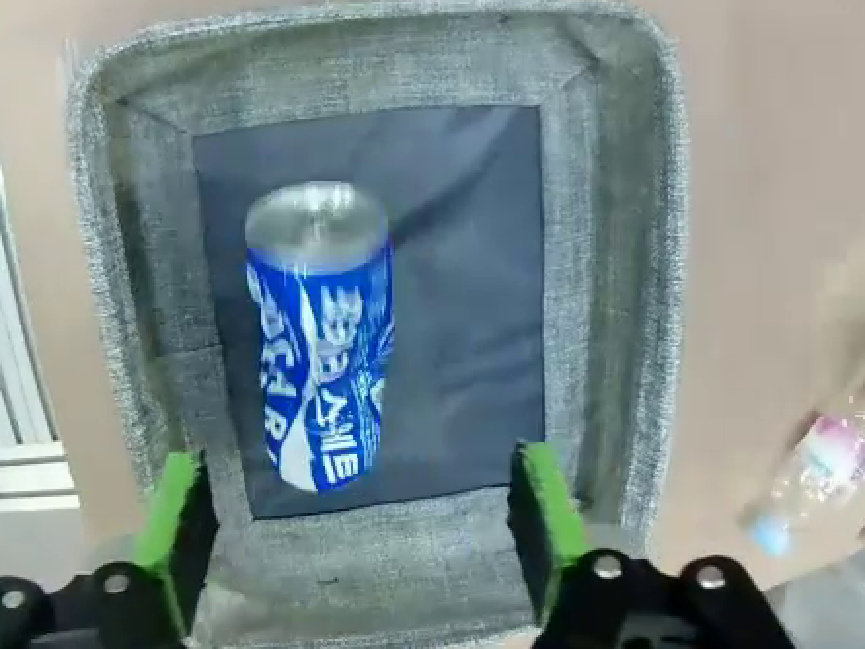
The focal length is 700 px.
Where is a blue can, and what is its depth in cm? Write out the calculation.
Pixel: (316, 234)
Endpoints: (315, 182), (329, 487)
Span in pixels = √((329 − 315)² + (487 − 182)²) = 305 px
True span ≈ 13.7 cm
Depth = focal length × true span ÷ span in pixels = 700 × 13.7 ÷ 305 = 31.4 cm
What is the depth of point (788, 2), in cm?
31.2
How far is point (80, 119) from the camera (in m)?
0.219
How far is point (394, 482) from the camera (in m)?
0.359
